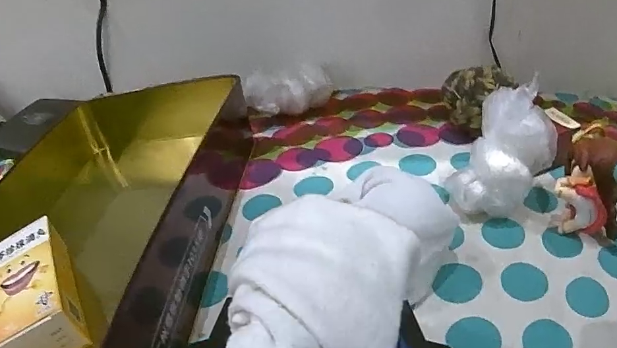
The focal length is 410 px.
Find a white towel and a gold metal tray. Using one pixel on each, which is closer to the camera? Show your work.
White towel: at (323, 273), depth ≈ 9.7 cm
Gold metal tray: at (108, 171), depth ≈ 30.3 cm
Compare the depths: 9.7 < 30.3
Closer to the camera: white towel
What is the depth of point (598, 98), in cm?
31.2
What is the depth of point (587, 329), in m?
0.148
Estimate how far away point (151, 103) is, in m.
0.300
